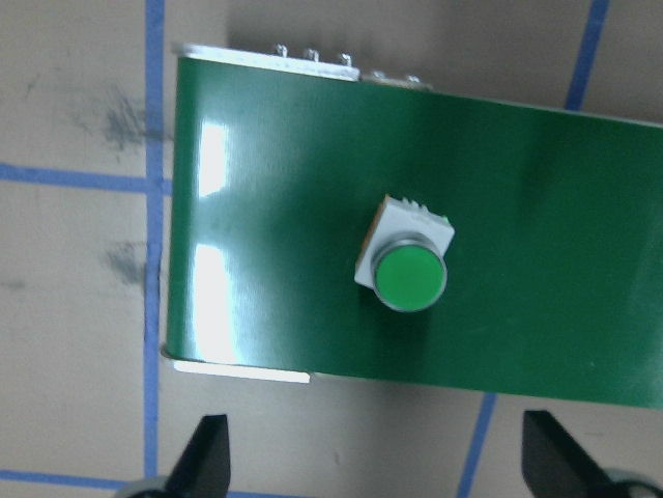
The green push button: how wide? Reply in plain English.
Probably around 1.2 inches.
